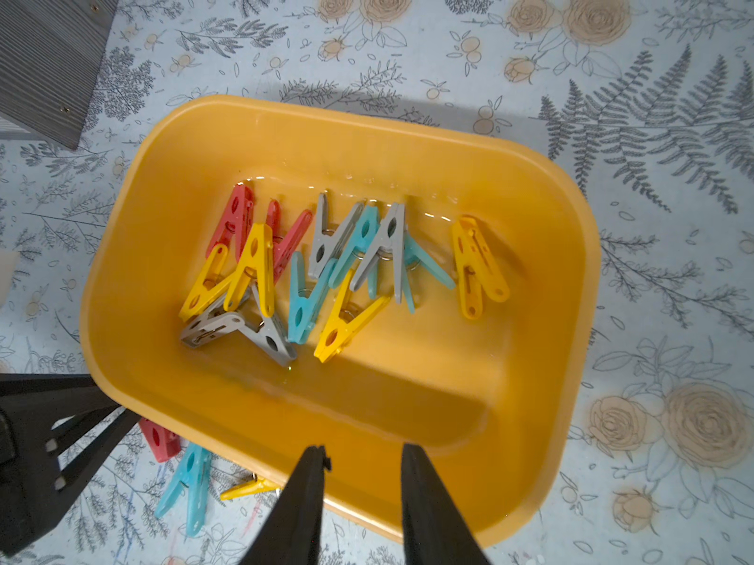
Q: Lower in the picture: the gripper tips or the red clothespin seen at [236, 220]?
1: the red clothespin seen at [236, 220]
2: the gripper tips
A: 2
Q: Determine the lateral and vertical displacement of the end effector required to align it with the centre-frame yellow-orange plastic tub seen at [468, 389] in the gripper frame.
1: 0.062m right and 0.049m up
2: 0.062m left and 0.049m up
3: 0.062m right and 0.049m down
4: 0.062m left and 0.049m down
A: 3
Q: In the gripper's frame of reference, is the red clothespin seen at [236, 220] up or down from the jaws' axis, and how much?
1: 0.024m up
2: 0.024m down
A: 1
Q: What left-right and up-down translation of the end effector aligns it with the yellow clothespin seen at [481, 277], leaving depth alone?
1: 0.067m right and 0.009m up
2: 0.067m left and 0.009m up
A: 1
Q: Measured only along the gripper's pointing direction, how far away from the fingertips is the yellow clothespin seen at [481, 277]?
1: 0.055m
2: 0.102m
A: 2
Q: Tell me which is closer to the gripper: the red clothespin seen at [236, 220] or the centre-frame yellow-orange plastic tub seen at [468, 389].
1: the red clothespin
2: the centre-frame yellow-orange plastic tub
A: 2
